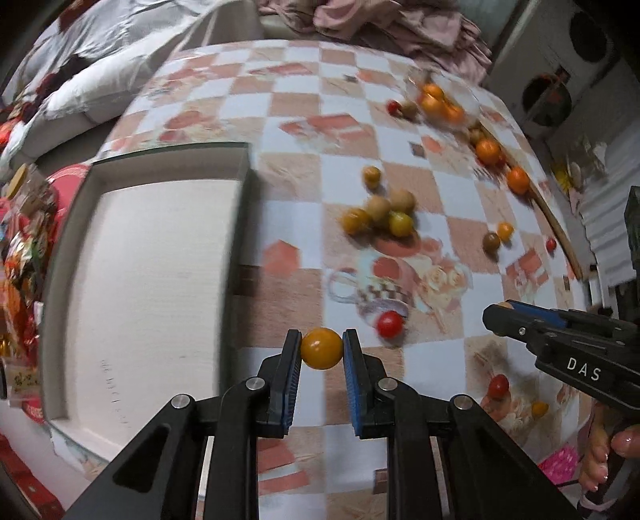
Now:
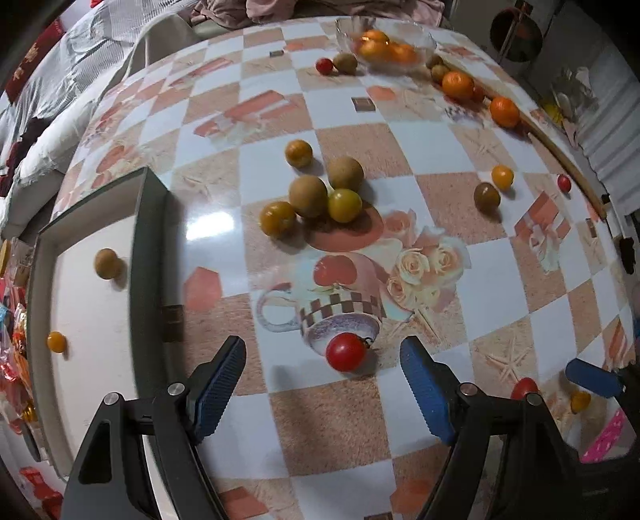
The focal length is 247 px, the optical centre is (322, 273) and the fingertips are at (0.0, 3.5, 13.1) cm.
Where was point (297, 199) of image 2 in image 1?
[373, 211]
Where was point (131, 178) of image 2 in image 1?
[228, 146]
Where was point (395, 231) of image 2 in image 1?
[428, 251]
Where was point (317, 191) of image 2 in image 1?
[386, 210]
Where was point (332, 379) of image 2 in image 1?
[372, 344]
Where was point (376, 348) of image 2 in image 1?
[406, 328]
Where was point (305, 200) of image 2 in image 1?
[378, 214]
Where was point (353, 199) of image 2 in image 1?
[408, 222]
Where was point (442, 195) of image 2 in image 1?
[461, 234]
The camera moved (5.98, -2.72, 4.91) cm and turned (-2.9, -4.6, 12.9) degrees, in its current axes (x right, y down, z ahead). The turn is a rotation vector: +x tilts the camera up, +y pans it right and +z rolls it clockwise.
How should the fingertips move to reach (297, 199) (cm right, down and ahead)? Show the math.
In image 1: (373, 211)
Lens distortion: small
Without the rotation = (373, 211) rotated by (2.9, 4.6, -12.9) degrees = (378, 184)
Parallax in x = 378 − 297 = 81 px
Pixels from centre = 378 − 322 = 56 px
Depth = (focal length × move right − pixels from centre × move ahead) / parallax = (247 × 5.98 − 56 × 4.91) / 81 = (1477.06 − 274.96) / 81 = 1202.1 / 81 = 14.8 cm
Right of the camera ≈ -1.6 cm
Down from the camera ≈ -4.6 cm
From the fingertips = (right, down, depth) − fingertips = (-1.6, -4.6, 14.8) − (0.0, 3.5, 13.1) = (-1.6, -8.1, 1.7) cm
Between the fingers? no
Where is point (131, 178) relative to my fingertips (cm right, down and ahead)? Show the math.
In image 1: (228, 146)
Lens distortion: too large to triangulate
Estimated depth ≈ 14.6 cm
Right of the camera ≈ -15.7 cm
Down from the camera ≈ -7.8 cm
From the fingertips = (right, down, depth) − fingertips = (-15.7, -7.8, 14.6) − (0.0, 3.5, 13.1) = (-15.7, -11.3, 1.5) cm
Between the fingers? no
